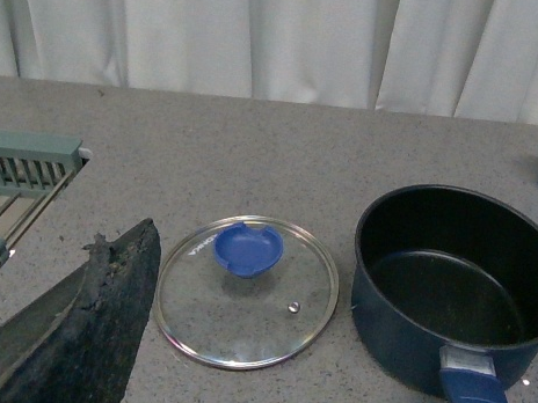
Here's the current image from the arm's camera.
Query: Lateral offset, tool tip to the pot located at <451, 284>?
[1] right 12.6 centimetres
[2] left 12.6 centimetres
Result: [1] right 12.6 centimetres
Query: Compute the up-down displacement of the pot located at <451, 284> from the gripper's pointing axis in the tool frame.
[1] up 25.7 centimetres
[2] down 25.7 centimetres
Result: [2] down 25.7 centimetres
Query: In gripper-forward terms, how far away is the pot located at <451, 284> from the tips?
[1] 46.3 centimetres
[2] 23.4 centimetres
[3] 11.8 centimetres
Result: [2] 23.4 centimetres
